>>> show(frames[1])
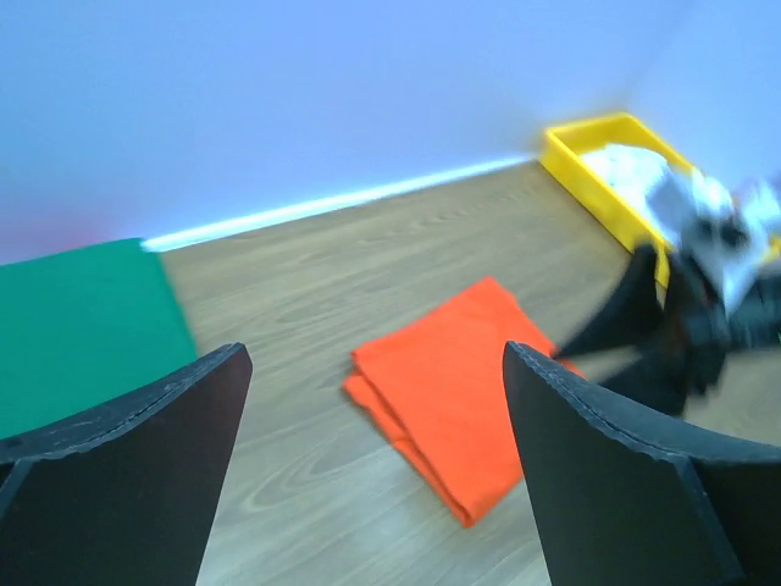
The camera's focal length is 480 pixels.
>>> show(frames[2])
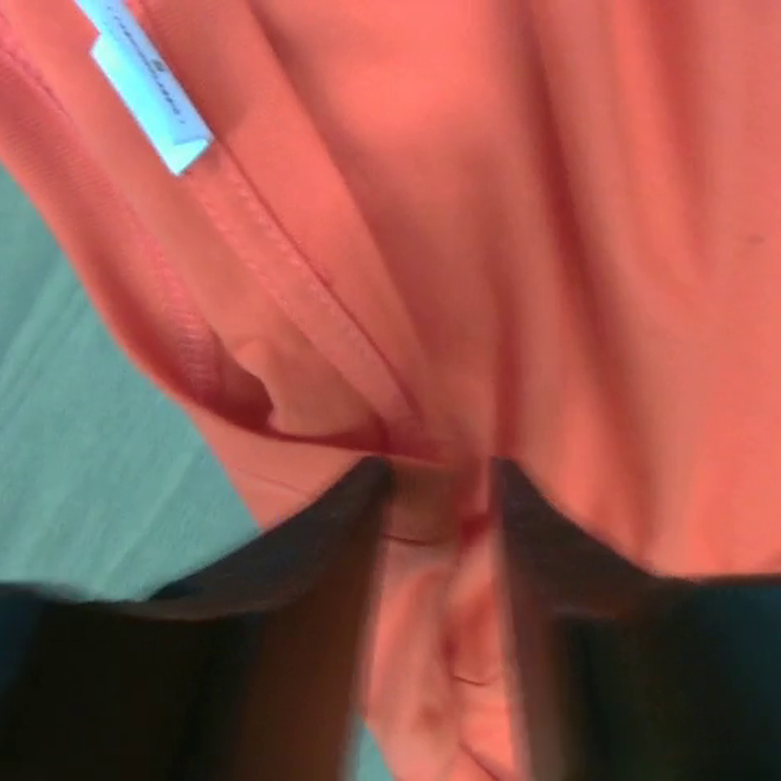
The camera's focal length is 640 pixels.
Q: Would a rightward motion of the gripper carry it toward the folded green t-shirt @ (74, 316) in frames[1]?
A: No.
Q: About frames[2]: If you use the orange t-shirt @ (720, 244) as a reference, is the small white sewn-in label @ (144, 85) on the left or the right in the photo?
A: Left.
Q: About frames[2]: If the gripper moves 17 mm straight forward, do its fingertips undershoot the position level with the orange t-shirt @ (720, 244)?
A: Yes.
